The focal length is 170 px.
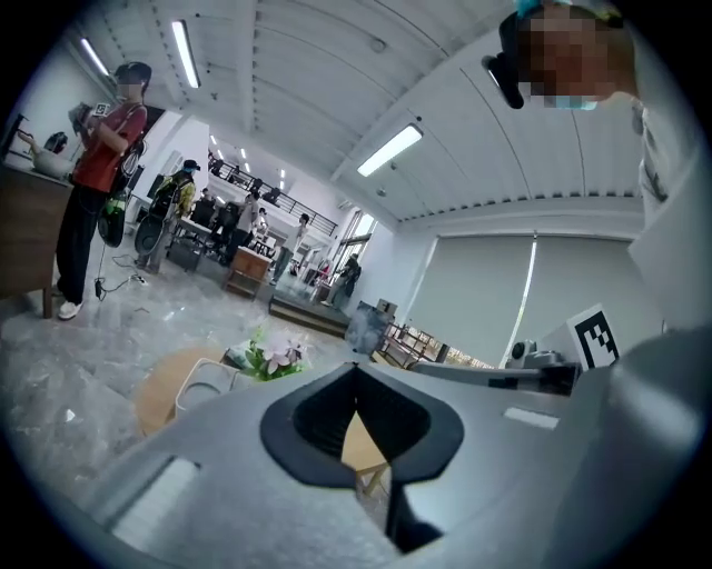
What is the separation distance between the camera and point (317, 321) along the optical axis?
9.853 ft

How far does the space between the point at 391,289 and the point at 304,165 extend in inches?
121.18

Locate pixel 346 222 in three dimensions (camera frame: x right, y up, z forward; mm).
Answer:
(-279, 1878, 5235)

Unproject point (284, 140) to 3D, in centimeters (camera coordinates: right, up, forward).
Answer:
(-134.6, 267.3, 248.9)

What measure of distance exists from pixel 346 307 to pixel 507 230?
3852mm

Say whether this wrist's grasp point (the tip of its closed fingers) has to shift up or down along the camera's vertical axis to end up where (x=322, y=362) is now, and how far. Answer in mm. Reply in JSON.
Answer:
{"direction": "down", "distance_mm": 918}

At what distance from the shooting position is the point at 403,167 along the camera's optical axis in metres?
2.230

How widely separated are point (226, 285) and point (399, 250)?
3.505m

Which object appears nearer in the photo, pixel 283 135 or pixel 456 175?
pixel 456 175

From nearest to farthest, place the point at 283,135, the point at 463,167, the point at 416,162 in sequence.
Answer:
the point at 463,167, the point at 416,162, the point at 283,135

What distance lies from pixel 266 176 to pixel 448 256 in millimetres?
5686

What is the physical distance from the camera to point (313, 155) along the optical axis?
272.3cm

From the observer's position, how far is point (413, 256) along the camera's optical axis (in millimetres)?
3276

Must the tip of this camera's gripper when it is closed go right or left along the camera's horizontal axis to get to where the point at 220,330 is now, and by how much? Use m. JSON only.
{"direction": "left", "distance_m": 1.346}

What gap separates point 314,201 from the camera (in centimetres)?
495.5

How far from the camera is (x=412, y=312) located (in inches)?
115.75

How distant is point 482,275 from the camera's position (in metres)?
2.124

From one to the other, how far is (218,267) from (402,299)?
3.435m

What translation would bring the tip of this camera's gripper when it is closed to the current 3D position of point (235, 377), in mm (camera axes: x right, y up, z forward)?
(-353, -225, 272)

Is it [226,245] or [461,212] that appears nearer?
[461,212]

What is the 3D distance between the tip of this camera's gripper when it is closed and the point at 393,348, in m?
2.840

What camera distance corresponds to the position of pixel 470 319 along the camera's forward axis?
2.048 metres

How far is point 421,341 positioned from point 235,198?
6.757 metres

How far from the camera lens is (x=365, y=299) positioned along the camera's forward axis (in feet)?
13.109

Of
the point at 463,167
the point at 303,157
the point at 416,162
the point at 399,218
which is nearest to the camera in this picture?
the point at 463,167

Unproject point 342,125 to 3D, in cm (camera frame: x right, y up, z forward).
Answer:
(-18.3, 219.2, 184.2)
